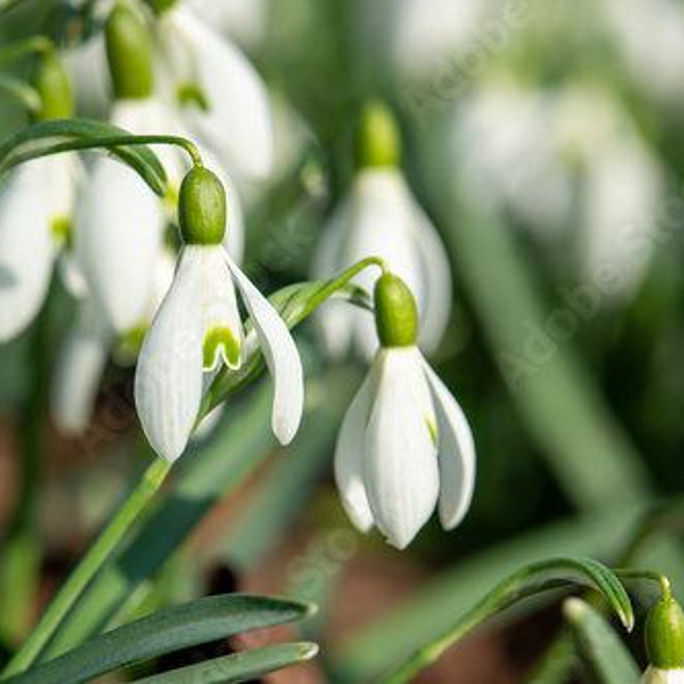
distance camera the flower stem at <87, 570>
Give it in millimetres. 204 millimetres
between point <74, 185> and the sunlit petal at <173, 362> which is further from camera point <74, 185>
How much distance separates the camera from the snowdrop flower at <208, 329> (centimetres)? 18.6 centimetres
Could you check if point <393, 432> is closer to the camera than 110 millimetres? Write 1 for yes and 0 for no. 0
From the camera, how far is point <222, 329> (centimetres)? 18.7 centimetres
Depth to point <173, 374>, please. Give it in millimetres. 182 millimetres
